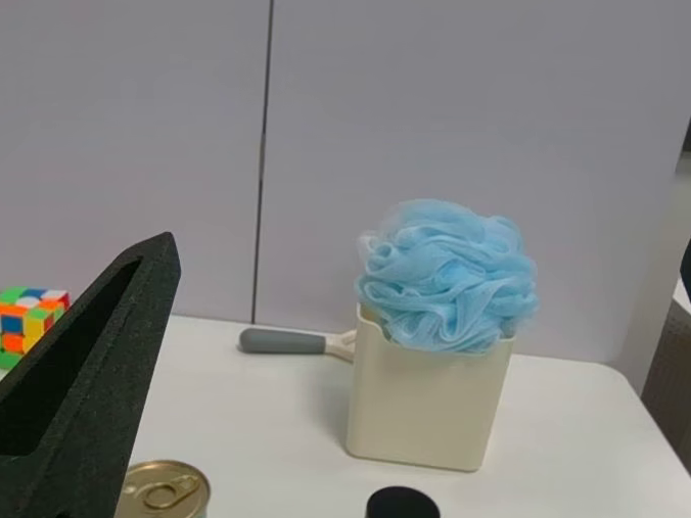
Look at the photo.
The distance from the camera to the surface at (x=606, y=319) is 28.0 inches.
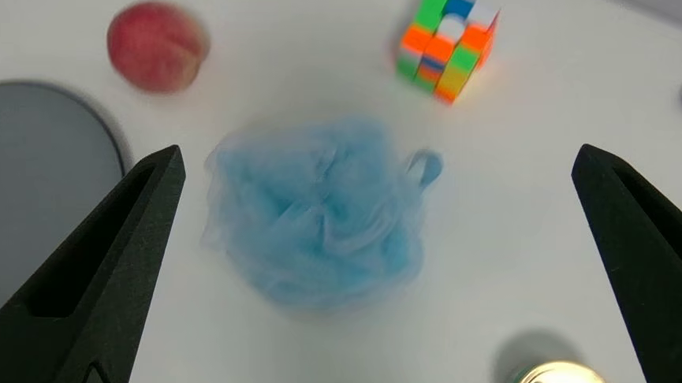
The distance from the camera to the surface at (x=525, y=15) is 16.9 inches.
